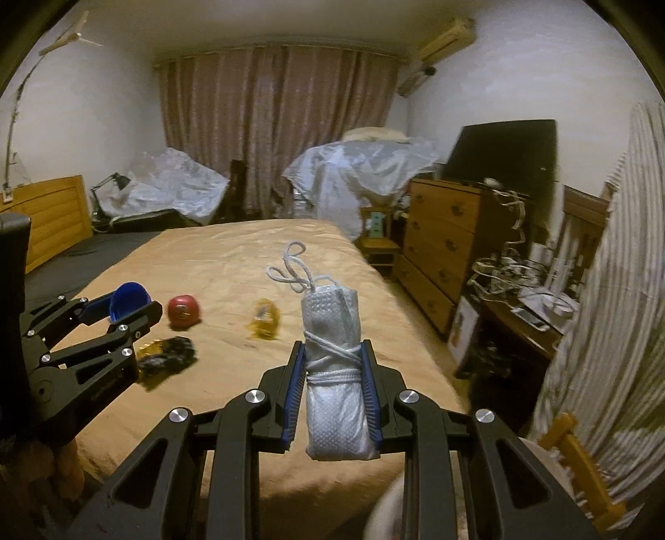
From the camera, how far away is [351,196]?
6.423 feet

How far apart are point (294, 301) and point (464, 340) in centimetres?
89.6

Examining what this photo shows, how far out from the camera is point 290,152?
2346mm

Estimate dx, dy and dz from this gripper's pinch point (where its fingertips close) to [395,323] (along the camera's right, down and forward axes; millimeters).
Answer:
(129, 53, 390)

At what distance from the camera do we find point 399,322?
53.0 centimetres

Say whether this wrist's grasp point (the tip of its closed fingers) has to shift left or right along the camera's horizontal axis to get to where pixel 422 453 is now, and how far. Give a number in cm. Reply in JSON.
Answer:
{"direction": "right", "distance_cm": 2.2}

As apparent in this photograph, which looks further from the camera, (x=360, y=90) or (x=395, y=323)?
(x=360, y=90)

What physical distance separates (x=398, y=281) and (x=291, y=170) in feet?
4.762

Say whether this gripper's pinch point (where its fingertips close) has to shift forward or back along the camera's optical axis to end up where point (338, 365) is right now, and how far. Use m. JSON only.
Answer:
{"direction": "back", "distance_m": 0.023}

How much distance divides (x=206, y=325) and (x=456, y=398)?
49.6cm

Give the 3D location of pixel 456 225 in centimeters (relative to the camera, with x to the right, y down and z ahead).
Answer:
(63.1, -28.6, 118.1)

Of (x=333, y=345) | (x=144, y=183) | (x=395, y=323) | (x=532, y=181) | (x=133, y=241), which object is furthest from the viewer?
(x=144, y=183)

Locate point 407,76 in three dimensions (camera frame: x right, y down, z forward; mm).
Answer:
(829, -2313, 2082)

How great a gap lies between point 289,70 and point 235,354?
109.47 inches

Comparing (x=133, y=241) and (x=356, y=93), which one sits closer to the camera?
(x=133, y=241)

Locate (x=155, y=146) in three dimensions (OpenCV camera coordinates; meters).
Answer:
(-1.960, -1.492, 1.993)

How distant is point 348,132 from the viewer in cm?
228.8

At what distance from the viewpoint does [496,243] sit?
100.8 cm

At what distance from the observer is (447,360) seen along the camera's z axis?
1168mm

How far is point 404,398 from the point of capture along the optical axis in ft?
0.243

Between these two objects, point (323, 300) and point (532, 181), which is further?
point (532, 181)

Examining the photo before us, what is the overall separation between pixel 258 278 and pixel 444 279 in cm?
101.7

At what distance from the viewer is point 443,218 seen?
4.278ft

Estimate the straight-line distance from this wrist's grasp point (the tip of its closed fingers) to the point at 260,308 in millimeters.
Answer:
390

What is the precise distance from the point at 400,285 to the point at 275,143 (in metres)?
1.841

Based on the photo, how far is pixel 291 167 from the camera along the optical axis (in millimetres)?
2273

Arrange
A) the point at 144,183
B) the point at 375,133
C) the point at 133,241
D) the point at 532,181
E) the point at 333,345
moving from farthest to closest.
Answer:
the point at 375,133
the point at 144,183
the point at 133,241
the point at 532,181
the point at 333,345
